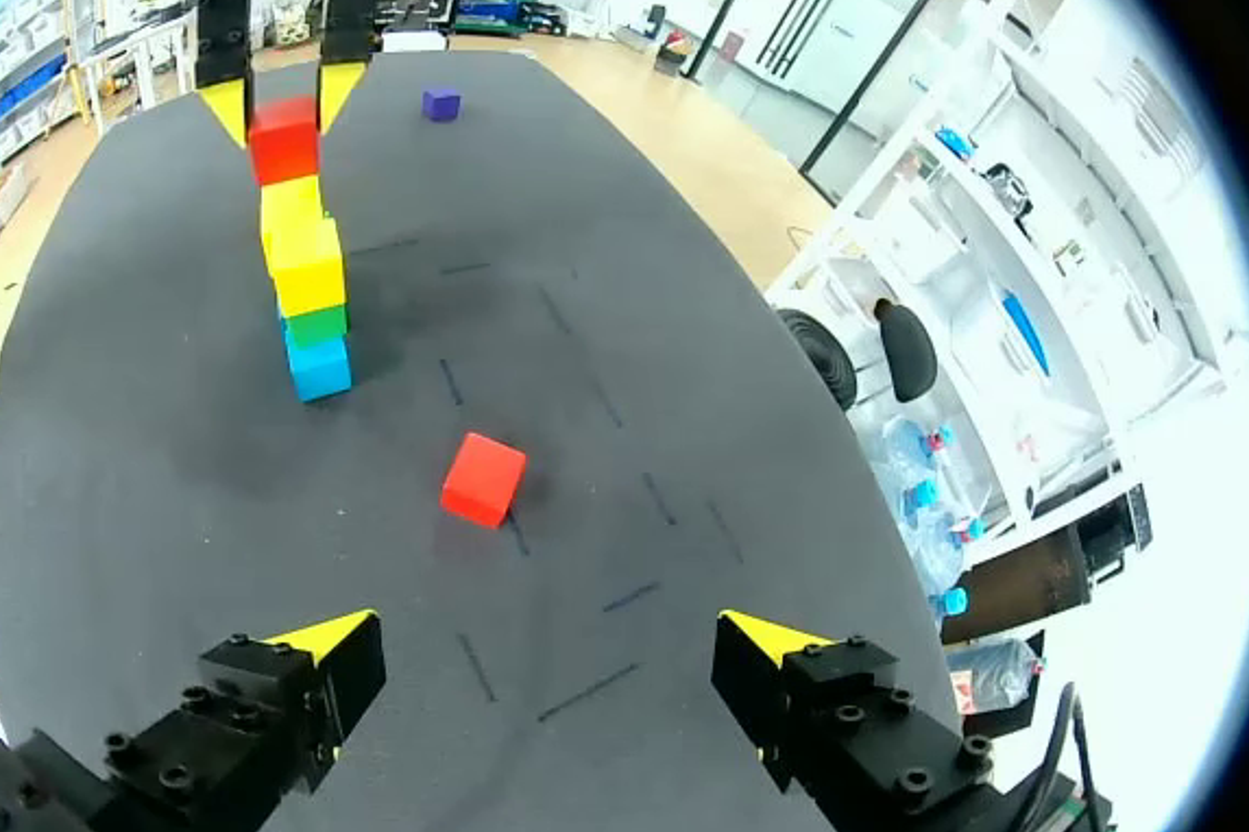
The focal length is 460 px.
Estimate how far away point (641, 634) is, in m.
0.22
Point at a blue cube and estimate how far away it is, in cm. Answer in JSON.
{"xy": [321, 373], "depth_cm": 20.9}
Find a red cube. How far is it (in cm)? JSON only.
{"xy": [480, 484], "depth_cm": 20.2}
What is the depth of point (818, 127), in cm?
212.0
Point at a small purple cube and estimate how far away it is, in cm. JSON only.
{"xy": [443, 101], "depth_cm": 35.3}
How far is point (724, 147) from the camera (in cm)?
219.7
